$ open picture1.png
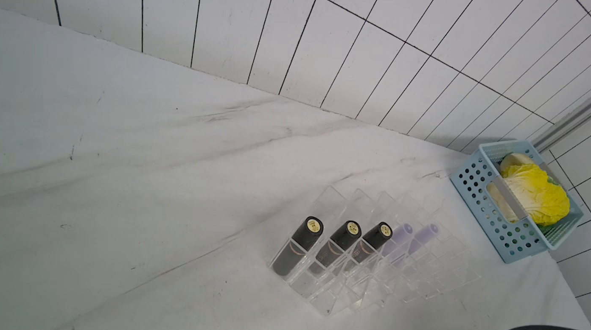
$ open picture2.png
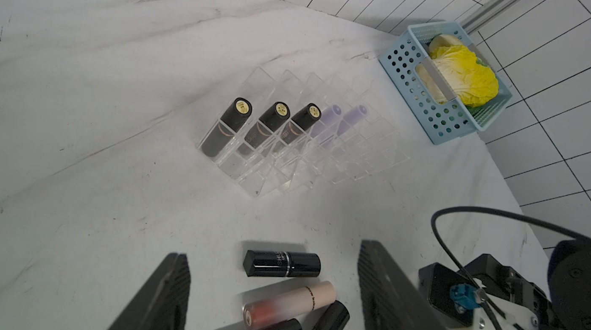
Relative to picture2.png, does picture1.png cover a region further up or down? up
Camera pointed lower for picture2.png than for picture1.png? yes
